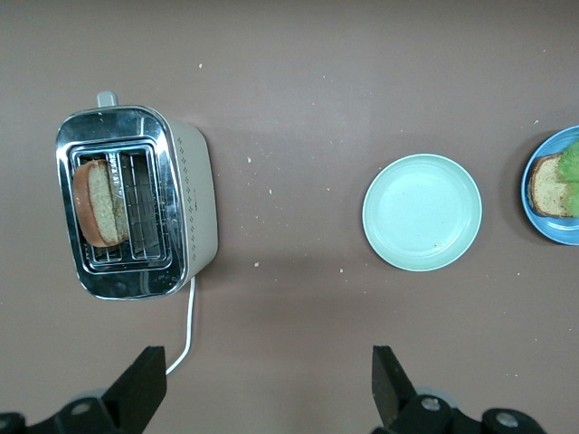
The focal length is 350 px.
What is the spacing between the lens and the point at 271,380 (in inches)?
25.92

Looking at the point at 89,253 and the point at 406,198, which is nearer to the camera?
the point at 89,253

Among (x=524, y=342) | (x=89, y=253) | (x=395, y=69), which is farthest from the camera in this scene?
(x=524, y=342)

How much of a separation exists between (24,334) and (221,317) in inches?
15.13

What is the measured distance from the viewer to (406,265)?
23.76 inches

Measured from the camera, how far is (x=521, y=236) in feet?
1.984

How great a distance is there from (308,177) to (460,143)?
0.863ft

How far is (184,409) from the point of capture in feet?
2.212

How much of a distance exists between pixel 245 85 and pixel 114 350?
21.55 inches

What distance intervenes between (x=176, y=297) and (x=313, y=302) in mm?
251

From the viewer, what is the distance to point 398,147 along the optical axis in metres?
0.594

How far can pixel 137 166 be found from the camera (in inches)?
18.71

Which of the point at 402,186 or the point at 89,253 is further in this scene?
the point at 402,186

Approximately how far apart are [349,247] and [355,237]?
0.021m

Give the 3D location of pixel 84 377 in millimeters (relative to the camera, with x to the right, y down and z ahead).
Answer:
(-403, 304, 674)

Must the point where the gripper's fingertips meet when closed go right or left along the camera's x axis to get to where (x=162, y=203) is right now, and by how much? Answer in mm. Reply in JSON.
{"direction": "left", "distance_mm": 152}

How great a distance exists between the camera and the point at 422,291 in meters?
0.624

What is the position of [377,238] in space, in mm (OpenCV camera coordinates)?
(146, 30, 603)

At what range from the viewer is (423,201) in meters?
0.597

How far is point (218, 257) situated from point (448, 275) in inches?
16.15

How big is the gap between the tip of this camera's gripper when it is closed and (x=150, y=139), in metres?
0.349

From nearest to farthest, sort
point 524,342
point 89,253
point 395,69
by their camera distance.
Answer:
point 89,253 → point 395,69 → point 524,342

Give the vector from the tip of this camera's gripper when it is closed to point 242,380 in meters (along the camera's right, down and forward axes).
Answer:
(-0.084, 0.240, 0.497)

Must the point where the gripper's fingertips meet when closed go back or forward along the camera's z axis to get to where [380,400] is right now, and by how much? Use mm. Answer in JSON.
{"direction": "back", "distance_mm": 28}

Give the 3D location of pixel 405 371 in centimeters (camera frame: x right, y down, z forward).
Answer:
(21.0, 27.8, 64.5)

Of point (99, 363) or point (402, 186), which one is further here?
point (99, 363)

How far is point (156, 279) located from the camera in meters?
0.450
